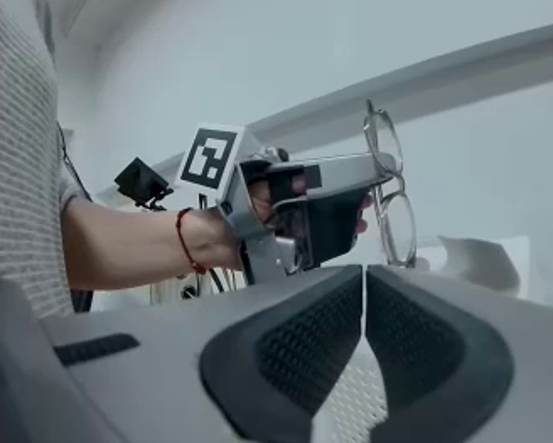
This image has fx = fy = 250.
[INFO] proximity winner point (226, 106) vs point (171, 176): Point (226, 106)
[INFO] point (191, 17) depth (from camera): 139.8 centimeters
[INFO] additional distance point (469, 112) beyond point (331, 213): 41.6 centimeters
